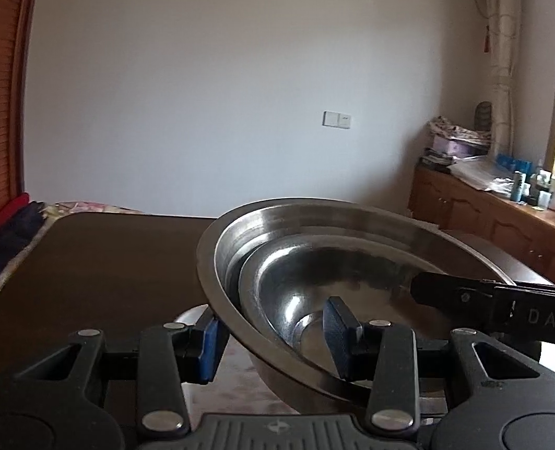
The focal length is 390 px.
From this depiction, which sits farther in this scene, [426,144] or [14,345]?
[426,144]

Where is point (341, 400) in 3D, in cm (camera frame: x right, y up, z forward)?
(1.8, -4.9, 10.0)

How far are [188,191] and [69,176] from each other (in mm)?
701

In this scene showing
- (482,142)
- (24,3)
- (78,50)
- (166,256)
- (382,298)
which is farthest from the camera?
(482,142)

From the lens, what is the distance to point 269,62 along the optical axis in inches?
77.20

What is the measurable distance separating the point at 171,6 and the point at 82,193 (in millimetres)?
1142

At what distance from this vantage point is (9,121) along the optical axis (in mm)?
987

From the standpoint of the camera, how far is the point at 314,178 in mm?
2219

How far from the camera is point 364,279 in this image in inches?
8.75

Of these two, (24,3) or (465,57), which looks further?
(465,57)

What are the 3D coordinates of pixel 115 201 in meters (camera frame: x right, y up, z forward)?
(-0.913, 0.133, 2.070)

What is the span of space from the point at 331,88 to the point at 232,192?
0.796 metres

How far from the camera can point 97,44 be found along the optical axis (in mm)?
1764

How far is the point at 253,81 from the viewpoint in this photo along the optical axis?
1.983m

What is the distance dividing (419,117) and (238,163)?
3.651 ft

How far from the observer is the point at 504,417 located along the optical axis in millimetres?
57

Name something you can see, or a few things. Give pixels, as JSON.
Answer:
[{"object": "steel bowls", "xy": [344, 289]}]

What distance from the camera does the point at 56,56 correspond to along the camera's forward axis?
173.6cm
